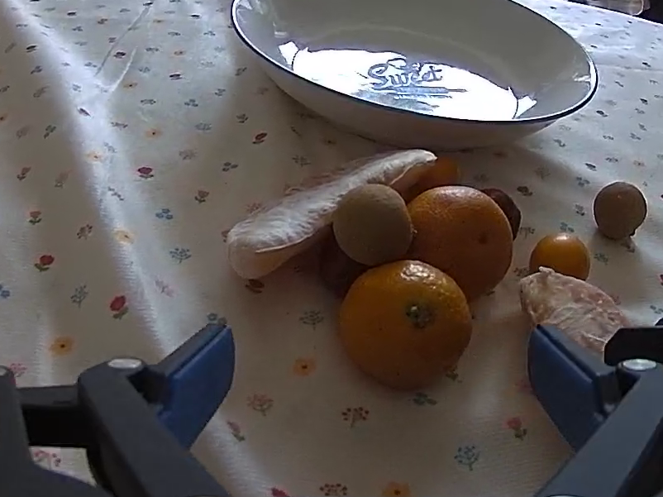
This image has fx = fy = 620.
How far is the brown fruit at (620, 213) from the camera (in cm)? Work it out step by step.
Real span ≈ 2.6 cm
Opposite edges: (620, 182), (620, 239)
Span in the image = 239 - 182 = 57 px
Depth = focal length · real span / span in the image = 620 · 2.6 / 57 = 28.3 cm
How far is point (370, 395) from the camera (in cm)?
18.5
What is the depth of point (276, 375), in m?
0.186
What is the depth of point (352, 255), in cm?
19.6
